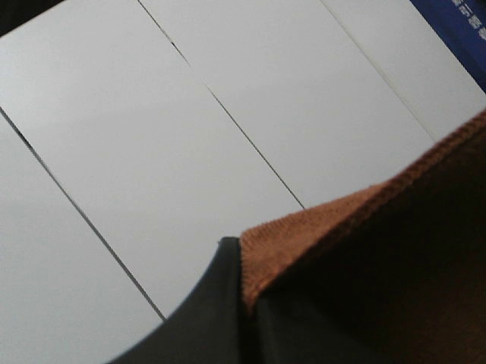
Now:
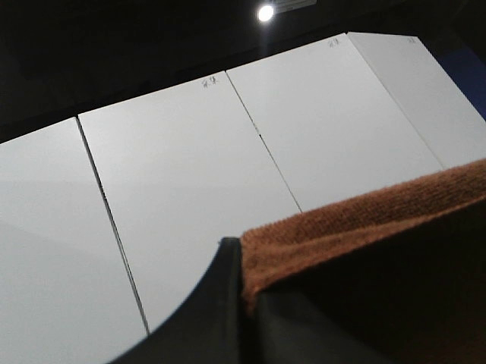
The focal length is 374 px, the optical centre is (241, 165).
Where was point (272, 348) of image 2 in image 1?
on the gripper
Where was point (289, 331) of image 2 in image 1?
on the gripper
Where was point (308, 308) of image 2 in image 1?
on the gripper
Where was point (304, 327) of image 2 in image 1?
on the gripper
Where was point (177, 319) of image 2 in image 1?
on the gripper
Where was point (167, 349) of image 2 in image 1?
on the gripper
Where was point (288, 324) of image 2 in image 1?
on the gripper
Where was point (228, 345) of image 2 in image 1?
on the gripper
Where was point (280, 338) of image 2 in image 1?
on the gripper
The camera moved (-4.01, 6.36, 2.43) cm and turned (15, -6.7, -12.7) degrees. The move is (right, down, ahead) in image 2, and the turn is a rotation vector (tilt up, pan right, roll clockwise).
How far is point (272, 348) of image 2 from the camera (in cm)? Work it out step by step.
Same point in image 1: it moves with the camera, so can't triangulate
Estimated depth ≈ 6.3 cm
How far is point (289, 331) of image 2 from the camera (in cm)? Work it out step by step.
Same point in image 1: it moves with the camera, so can't triangulate
Estimated depth ≈ 6.9 cm
